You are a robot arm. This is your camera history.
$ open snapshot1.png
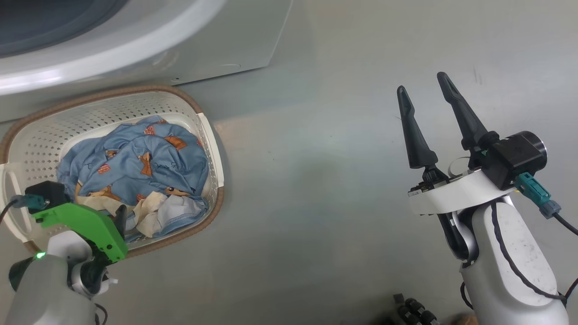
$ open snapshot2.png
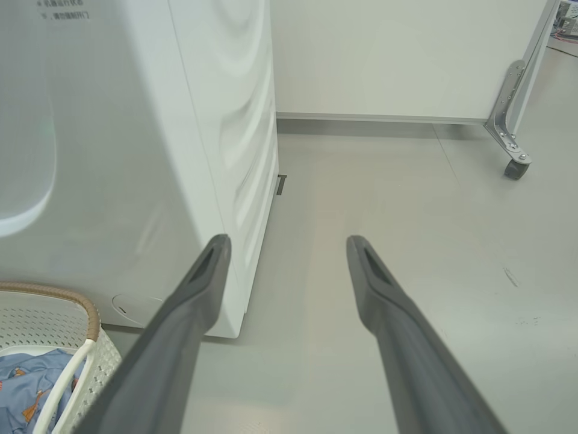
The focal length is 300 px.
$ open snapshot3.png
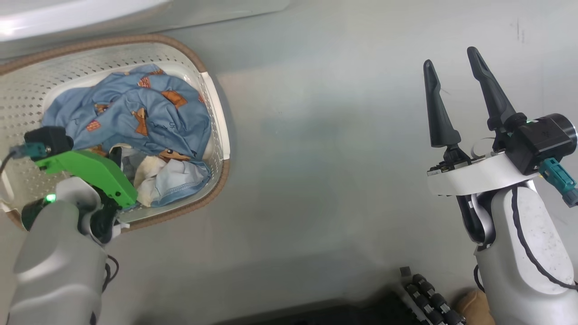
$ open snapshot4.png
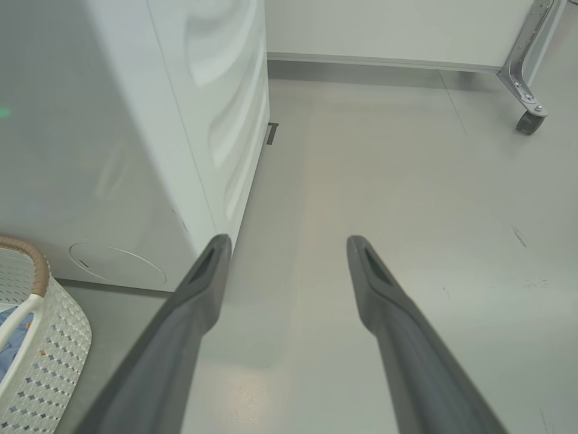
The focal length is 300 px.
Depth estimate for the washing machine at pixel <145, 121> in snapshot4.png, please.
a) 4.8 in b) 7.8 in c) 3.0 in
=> b
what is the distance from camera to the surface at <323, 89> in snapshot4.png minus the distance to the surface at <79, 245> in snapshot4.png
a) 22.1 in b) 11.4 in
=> a
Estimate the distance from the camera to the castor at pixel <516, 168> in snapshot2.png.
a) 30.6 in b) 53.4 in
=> a
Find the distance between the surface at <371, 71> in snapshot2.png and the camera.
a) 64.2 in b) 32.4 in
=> b
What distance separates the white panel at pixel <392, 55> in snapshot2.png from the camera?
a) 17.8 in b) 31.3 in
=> b
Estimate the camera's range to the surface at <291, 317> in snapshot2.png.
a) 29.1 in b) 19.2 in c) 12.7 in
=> b
